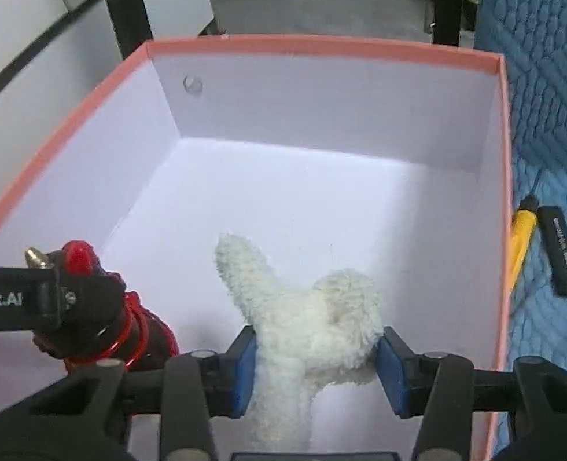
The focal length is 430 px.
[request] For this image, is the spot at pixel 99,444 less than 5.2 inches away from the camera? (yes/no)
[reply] yes
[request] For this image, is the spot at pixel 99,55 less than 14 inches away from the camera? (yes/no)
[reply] no
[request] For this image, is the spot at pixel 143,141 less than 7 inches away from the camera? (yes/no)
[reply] no
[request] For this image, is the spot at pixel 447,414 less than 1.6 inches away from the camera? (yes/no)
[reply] no
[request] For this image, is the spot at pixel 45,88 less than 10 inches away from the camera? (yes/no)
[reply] no
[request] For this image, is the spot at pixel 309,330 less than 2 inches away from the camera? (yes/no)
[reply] no
